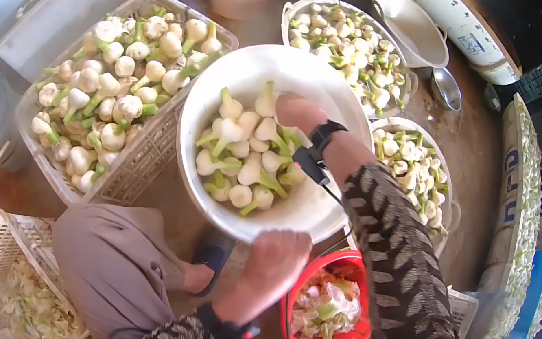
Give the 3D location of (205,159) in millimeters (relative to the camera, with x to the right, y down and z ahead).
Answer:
(-153, -23, 565)

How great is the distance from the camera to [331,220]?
0.414m

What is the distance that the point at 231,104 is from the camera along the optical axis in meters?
0.519

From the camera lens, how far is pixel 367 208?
0.272m

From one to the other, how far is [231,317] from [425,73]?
1.373 m

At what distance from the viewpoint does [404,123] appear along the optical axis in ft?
2.503

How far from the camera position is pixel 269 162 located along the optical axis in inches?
24.23

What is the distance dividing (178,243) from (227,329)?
44.5 cm

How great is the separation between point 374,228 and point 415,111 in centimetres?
103.0

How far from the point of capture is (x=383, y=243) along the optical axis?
237 mm

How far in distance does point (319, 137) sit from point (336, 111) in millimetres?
150

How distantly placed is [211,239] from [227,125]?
12.96 inches

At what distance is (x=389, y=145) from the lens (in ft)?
2.334

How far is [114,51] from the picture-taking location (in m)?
0.407

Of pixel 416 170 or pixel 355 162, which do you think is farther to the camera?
pixel 416 170

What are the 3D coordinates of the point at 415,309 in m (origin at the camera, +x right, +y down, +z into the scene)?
(0.130, 0.122, 0.165)

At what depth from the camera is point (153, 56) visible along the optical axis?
46.3 centimetres

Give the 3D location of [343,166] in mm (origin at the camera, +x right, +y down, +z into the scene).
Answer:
(101, -3, 337)

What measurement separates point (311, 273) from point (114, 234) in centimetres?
40.5
